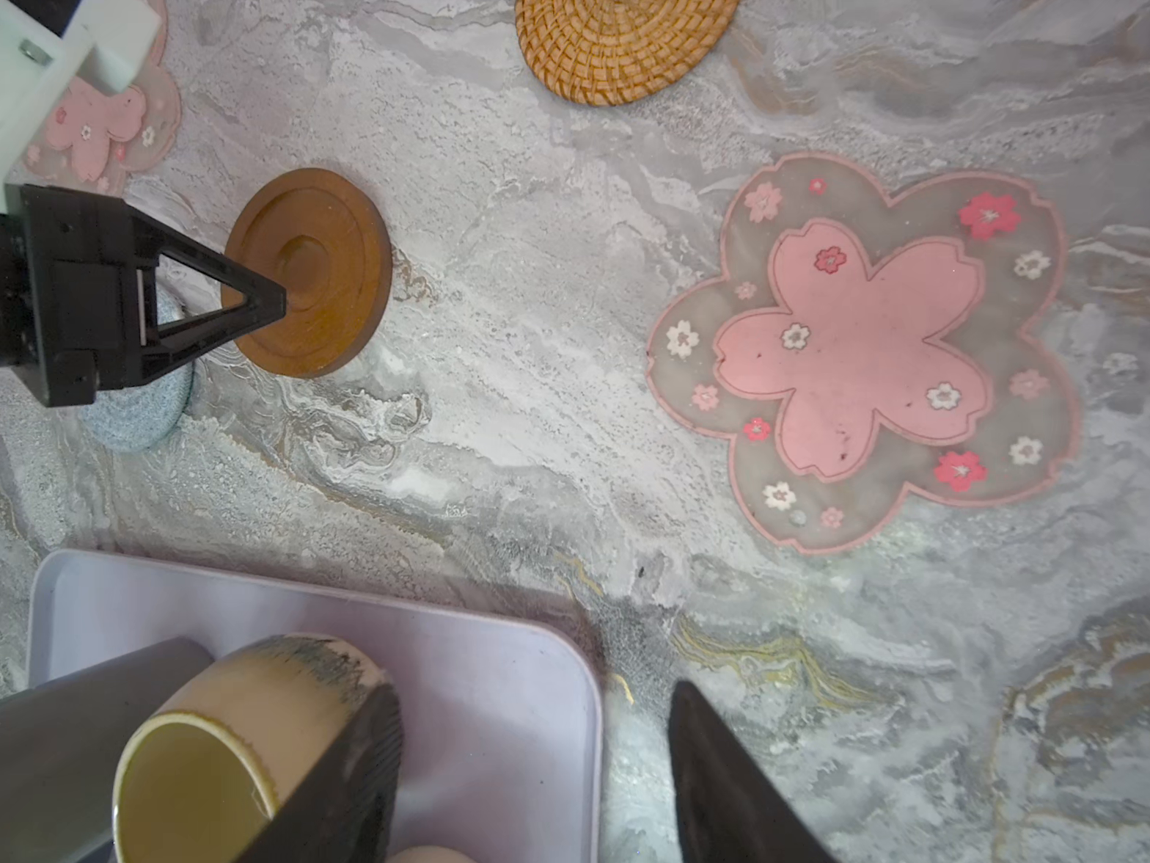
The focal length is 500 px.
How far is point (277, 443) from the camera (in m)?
0.291
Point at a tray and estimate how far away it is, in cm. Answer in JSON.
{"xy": [499, 689], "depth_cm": 24.0}
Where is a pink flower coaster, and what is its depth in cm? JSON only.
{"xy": [856, 356], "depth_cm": 20.2}
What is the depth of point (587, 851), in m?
0.225
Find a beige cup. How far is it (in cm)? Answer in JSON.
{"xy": [226, 781], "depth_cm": 22.5}
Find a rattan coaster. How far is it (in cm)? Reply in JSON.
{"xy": [607, 50], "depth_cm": 23.3}
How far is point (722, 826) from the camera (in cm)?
6.8
